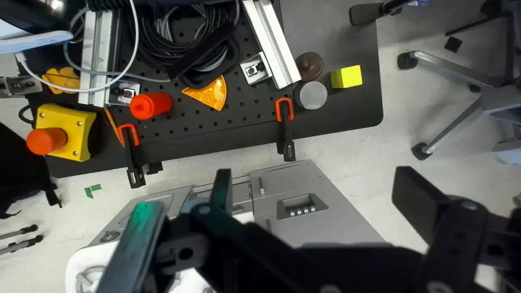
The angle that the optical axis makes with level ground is 75°.
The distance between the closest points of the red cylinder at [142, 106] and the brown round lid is 21cm.
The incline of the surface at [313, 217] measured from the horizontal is 87°.
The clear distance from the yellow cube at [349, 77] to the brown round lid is 2cm.
